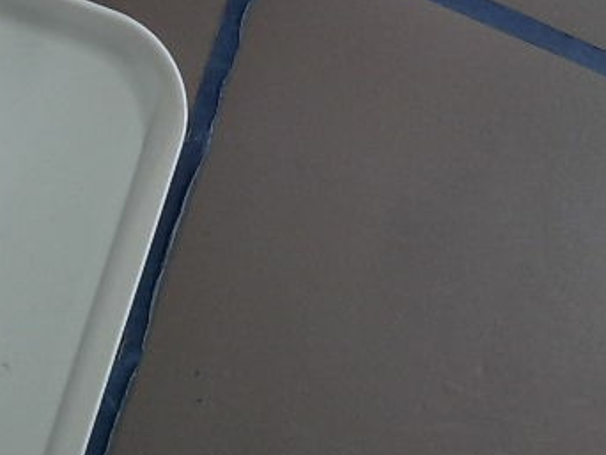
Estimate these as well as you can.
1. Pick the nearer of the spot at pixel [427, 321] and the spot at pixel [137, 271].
spot at pixel [137, 271]
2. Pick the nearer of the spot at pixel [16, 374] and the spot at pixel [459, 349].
spot at pixel [16, 374]
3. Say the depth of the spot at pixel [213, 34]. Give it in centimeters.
28.6
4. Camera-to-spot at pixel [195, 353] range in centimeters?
29.7
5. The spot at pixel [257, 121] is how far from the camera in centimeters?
29.6
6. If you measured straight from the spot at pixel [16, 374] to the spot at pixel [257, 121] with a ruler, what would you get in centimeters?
12.0
